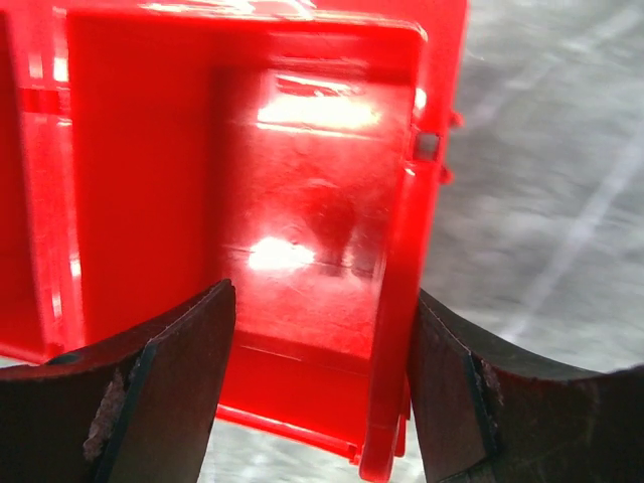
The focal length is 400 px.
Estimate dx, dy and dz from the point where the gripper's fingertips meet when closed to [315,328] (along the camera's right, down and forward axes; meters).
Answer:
(-0.002, 0.027, 0.054)

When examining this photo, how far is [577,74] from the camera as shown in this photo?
15.1 cm

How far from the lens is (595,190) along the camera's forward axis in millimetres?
159

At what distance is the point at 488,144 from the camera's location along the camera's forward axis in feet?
0.541

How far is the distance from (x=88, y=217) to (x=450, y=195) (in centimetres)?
14.5

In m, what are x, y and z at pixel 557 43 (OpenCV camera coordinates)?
(0.088, -0.075, 0.150)

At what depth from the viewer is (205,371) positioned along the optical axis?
0.375ft

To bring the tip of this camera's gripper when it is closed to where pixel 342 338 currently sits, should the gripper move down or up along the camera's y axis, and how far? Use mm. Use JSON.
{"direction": "down", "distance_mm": 32}

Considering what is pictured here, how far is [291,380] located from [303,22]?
0.514 feet

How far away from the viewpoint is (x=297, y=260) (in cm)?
19.7

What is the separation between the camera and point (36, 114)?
0.132m

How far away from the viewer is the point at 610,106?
151mm

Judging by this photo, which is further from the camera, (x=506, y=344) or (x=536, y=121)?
(x=536, y=121)

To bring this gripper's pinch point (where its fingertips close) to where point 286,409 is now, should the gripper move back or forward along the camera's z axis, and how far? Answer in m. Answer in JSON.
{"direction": "forward", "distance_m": 0.029}

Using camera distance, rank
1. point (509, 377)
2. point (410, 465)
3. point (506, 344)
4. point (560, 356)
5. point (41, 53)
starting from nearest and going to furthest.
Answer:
point (509, 377) → point (506, 344) → point (41, 53) → point (560, 356) → point (410, 465)

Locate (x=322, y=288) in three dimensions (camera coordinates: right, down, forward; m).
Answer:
(-0.004, 0.024, 0.197)

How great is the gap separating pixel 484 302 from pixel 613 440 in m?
0.147

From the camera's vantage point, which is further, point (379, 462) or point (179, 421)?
point (379, 462)

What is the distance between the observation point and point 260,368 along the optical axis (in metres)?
0.202

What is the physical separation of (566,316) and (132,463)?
174mm

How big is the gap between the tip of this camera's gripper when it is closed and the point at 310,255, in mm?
47

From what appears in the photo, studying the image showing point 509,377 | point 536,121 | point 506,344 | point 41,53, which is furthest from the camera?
point 536,121

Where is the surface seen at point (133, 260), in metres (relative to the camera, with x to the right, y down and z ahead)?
(-0.083, 0.009, 0.166)

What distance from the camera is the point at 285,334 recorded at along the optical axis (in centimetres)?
20.9

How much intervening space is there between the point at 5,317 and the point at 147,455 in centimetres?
19.2

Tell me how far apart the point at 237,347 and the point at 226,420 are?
44 millimetres

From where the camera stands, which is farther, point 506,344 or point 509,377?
point 506,344
